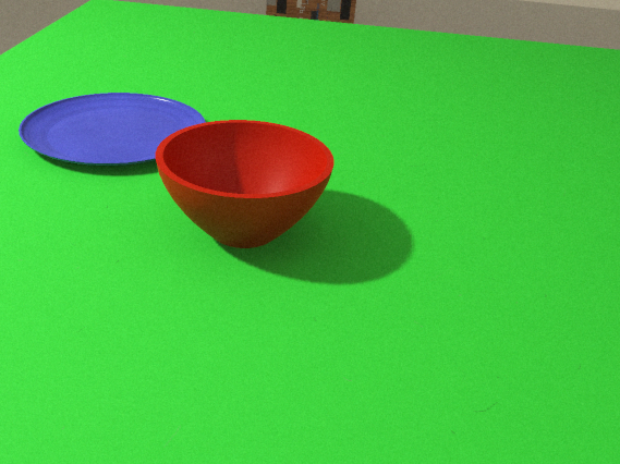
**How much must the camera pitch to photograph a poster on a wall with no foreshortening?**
about 33°

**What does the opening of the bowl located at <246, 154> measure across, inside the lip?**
about 10 cm

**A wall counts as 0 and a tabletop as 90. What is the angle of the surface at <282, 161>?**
about 27°

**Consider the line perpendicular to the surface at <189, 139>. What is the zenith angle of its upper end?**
about 78°

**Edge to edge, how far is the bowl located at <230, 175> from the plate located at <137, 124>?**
about 6 cm

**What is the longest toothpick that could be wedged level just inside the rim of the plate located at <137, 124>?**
about 14 cm

